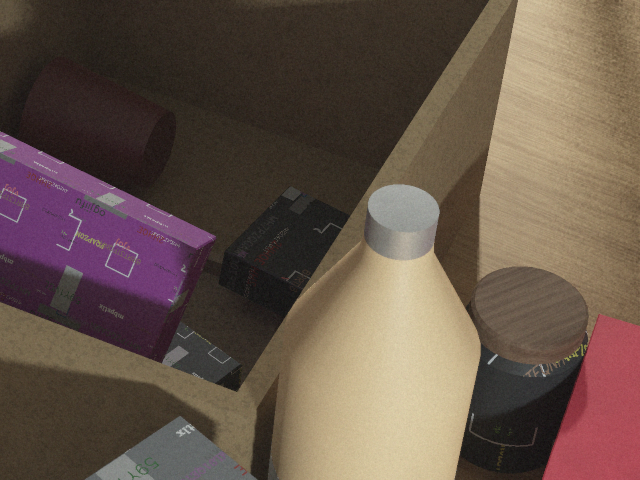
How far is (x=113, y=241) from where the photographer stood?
3.191 ft

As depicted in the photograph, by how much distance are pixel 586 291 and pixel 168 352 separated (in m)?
0.313

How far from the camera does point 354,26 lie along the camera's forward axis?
1.219 meters

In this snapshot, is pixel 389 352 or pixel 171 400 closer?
pixel 389 352

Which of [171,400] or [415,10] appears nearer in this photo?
[171,400]

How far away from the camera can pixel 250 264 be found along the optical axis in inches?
44.76

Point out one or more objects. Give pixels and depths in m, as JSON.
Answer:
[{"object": "jar", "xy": [522, 366], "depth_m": 1.037}]

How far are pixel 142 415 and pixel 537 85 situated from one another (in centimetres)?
55.6

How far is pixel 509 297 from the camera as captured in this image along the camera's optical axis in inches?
41.44

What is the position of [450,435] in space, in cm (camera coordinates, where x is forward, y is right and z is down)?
(84.2, 5.8, 8.7)

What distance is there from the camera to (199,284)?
3.882 ft

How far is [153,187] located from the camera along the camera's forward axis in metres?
1.251

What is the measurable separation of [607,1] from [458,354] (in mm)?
701

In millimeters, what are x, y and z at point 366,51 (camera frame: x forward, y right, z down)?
(1228, 30, -122)

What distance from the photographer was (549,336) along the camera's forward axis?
1.033m

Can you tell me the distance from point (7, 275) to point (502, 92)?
1.623 feet

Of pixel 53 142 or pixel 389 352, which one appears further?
pixel 53 142

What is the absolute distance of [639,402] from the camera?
1031mm
